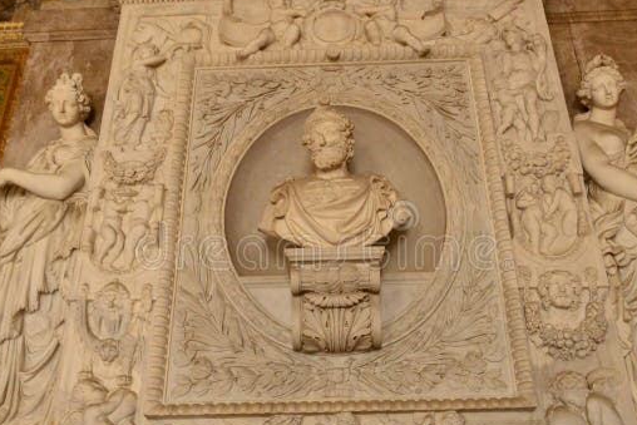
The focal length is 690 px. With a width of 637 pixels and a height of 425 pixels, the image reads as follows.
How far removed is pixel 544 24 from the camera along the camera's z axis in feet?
15.4

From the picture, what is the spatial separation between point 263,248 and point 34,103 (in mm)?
2115

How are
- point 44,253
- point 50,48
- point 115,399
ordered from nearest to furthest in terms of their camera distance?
1. point 115,399
2. point 44,253
3. point 50,48

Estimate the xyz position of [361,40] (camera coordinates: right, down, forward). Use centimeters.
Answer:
(29, -115, 467)

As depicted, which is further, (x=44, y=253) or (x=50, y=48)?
(x=50, y=48)

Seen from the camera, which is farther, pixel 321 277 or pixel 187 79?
pixel 187 79

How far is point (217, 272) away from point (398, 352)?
1100 millimetres

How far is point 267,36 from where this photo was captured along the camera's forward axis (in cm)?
463

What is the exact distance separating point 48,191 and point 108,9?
1.80 metres

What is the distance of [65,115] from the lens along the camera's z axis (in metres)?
4.56

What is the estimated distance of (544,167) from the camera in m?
4.14

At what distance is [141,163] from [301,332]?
4.93 feet

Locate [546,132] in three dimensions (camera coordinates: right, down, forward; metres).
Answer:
(1.40, -0.49, 4.28)

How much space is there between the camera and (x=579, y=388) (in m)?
3.46

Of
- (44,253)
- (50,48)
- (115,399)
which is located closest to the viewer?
(115,399)

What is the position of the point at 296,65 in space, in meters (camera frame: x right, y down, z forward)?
(-0.14, -0.96, 4.59)

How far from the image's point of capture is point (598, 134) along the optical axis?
4.32m

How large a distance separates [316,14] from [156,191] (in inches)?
65.8

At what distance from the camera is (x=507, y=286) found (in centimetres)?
376

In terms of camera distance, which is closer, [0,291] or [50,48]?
[0,291]

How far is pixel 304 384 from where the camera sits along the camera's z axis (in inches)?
140

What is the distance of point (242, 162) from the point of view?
439 centimetres

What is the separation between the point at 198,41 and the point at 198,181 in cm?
110
